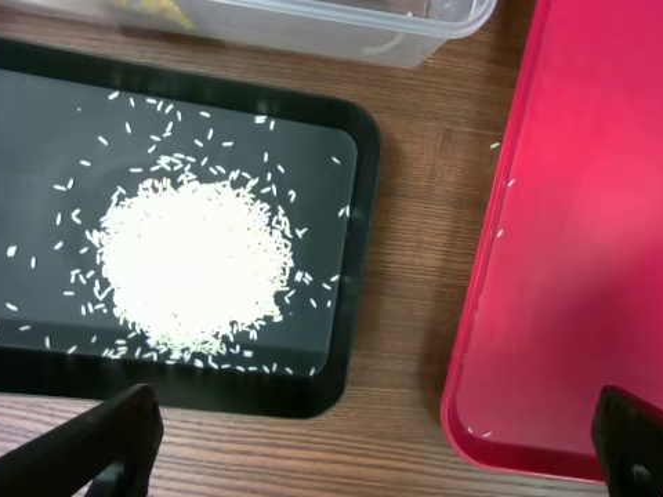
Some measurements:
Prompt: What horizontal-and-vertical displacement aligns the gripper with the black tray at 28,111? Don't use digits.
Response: Left: twenty-one centimetres / up: three centimetres.

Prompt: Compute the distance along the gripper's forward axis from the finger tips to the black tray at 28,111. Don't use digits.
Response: Twenty centimetres.

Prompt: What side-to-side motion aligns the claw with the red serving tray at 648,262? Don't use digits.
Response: Right: twenty centimetres.

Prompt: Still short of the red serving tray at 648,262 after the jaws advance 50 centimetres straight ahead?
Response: No.

